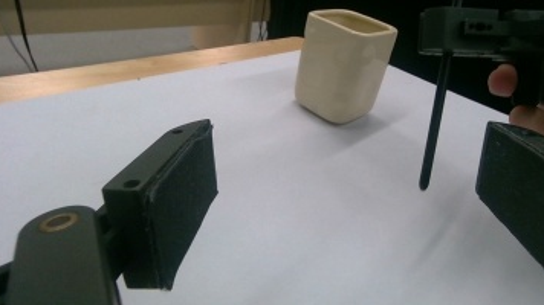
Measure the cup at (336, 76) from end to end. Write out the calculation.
Actual span: about 13.1 cm
Edge pixels: (324, 118), (355, 13)
Apparent span = sqrt((355 - 324)^2 + (118 - 13)^2) = 109 px
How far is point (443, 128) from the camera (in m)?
0.420
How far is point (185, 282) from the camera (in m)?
0.192
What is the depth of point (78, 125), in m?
0.290
